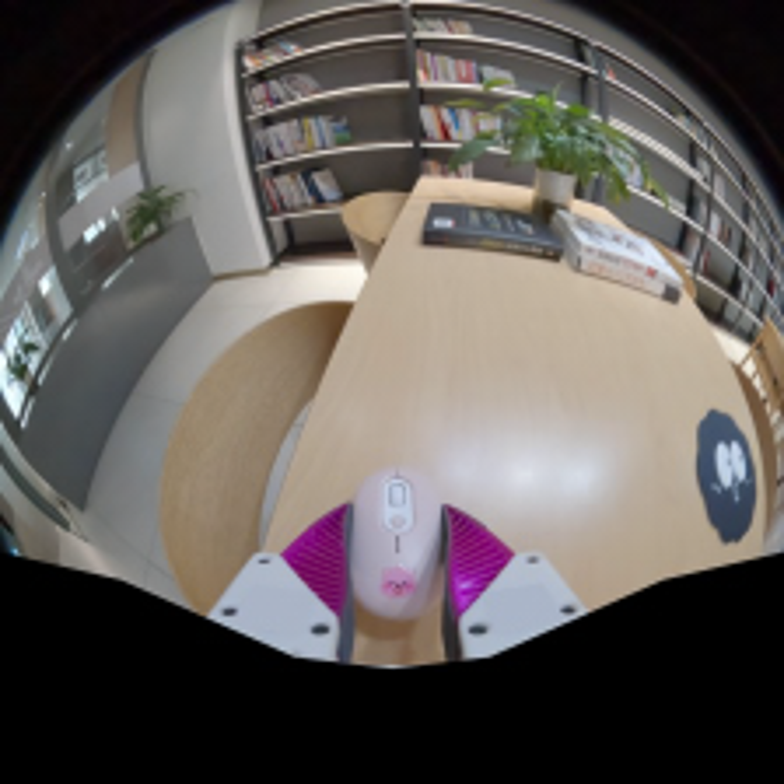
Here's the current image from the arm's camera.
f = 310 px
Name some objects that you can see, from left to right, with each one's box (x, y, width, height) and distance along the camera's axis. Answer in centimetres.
wooden chair: [161, 301, 189, 315]; 35.7 cm
wooden chair: [343, 192, 67, 81]; 79.5 cm
black book: [424, 203, 140, 56]; 46.9 cm
white book: [553, 210, 129, 80]; 38.9 cm

